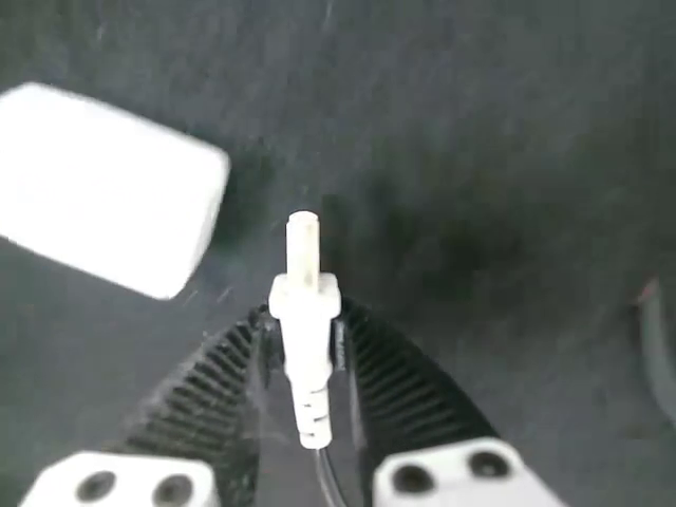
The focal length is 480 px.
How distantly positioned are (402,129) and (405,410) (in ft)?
0.19

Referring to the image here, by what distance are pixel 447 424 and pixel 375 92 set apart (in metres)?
0.07

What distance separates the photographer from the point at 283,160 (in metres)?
0.11

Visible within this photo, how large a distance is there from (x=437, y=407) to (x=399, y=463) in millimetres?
18

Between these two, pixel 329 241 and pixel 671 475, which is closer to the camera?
pixel 329 241

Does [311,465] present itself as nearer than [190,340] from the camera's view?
No

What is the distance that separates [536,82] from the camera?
0.315 feet

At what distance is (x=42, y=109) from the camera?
4.02 inches

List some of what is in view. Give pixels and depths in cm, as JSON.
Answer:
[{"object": "blurred white block", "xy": [101, 189], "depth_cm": 10.1}, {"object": "white two-prong plug", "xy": [302, 300], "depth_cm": 11.7}]

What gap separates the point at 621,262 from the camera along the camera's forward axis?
0.12 metres

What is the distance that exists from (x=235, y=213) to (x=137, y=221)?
25 mm

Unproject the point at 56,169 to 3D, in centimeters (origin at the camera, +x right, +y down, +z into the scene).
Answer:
(-5.7, -1.6, 10.0)

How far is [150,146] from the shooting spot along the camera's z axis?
106 millimetres

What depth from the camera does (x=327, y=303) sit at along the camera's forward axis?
118mm

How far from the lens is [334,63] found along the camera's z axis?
0.10m

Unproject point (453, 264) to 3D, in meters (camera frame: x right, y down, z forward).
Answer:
(0.031, 0.004, 0.123)

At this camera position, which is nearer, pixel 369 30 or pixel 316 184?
pixel 369 30

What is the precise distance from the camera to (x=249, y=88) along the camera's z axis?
10.2 cm
